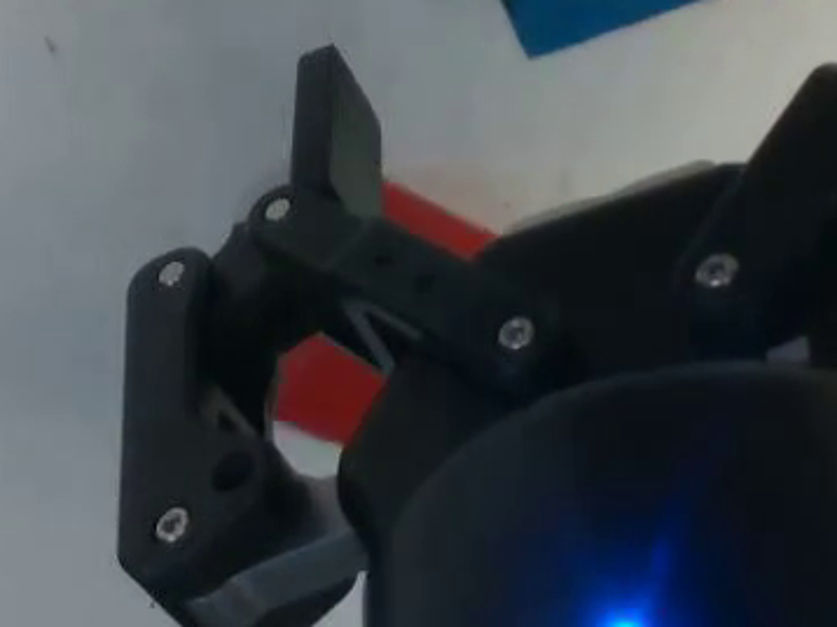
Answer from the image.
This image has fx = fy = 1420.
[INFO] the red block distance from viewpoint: 35.7 cm.
